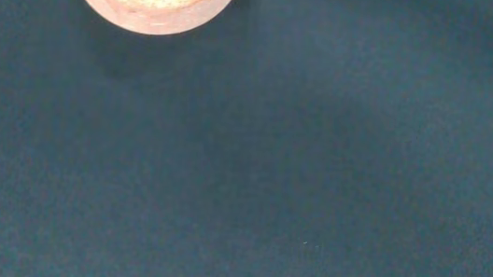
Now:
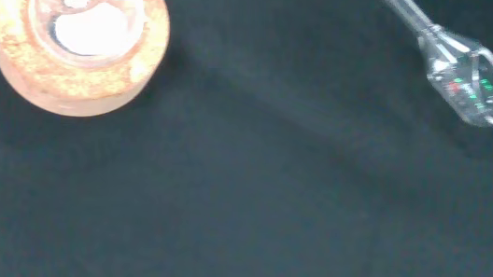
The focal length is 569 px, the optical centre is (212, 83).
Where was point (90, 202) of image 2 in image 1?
[207, 120]
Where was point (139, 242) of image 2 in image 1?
[269, 153]
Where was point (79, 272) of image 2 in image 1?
[213, 193]
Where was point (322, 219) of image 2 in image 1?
[478, 94]
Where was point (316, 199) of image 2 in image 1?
[466, 72]
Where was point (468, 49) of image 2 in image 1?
out of view
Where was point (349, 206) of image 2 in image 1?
out of view
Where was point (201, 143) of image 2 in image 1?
[316, 35]
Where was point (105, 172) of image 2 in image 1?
[217, 86]
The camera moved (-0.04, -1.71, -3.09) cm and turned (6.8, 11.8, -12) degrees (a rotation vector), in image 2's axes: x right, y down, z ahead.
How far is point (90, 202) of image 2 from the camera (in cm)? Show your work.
Same point in image 1: (207, 120)
Lens distortion: small
Without the rotation = (207, 120) rotated by (-6.8, -11.8, 12) degrees = (72, 176)
Shift in y = 176 − 202 = -26 px
Pixels from centre = 176 − 83 = 93 px
Depth = (focal length × move down − pixels from centre × move ahead) / shift = (569 × (-1.71) − 93 × (-3.09)) / (-26) = (-972.99 − (-287.37)) / (-26) = -685.62 / (-26) = 26.4 cm
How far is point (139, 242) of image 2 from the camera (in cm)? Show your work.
Same point in image 1: (269, 153)
Lens distortion: small
Without the rotation = (269, 153) rotated by (-6.8, -11.8, 12) degrees = (129, 221)
Shift in y = 221 − 242 = -21 px
Pixels from centre = 221 − 83 = 138 px
Depth = (focal length × move down − pixels from centre × move ahead) / shift = (569 × (-1.71) − 138 × (-3.09)) / (-21) = (-972.99 − (-426.42)) / (-21) = -546.57 / (-21) = 26.0 cm
